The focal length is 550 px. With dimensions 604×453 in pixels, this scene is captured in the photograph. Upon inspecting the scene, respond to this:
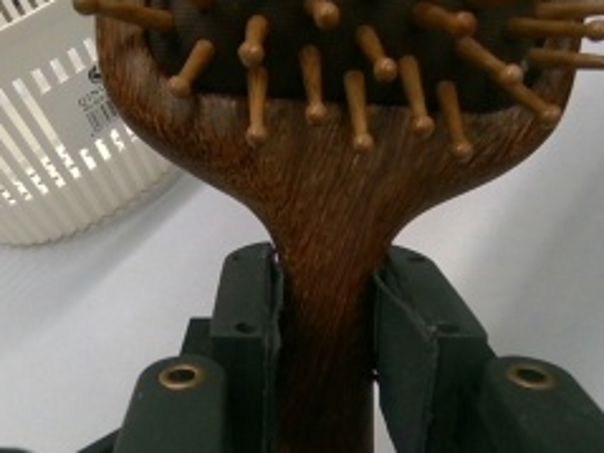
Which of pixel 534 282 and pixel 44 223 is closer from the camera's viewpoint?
pixel 534 282

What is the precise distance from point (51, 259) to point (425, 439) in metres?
0.229

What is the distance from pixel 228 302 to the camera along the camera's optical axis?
0.269 feet

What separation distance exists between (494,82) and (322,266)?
0.038m

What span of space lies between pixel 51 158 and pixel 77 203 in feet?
0.091

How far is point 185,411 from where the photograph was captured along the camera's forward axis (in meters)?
0.061

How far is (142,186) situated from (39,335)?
0.086 meters

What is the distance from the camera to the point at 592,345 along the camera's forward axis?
17.8 centimetres

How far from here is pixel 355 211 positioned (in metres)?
0.087

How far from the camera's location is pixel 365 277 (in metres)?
0.089

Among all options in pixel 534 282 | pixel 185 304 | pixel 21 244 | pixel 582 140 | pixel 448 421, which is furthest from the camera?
pixel 21 244

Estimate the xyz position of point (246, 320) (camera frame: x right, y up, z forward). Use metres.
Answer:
(-0.008, -0.013, 0.076)

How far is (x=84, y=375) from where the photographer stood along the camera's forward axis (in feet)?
0.676

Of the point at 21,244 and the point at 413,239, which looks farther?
the point at 21,244

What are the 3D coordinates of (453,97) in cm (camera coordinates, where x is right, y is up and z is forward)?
(2.2, 1.9, 8.4)

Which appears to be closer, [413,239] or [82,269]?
[413,239]

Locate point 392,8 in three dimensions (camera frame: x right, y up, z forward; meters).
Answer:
(0.013, 0.031, 0.081)

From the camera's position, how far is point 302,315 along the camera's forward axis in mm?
89

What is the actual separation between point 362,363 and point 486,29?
5.4 cm

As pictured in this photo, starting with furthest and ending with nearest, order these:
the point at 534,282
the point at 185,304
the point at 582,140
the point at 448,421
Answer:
the point at 582,140
the point at 185,304
the point at 534,282
the point at 448,421

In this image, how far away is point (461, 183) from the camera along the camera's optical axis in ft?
0.293

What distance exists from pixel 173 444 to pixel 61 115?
0.200m

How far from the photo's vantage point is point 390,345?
84 millimetres
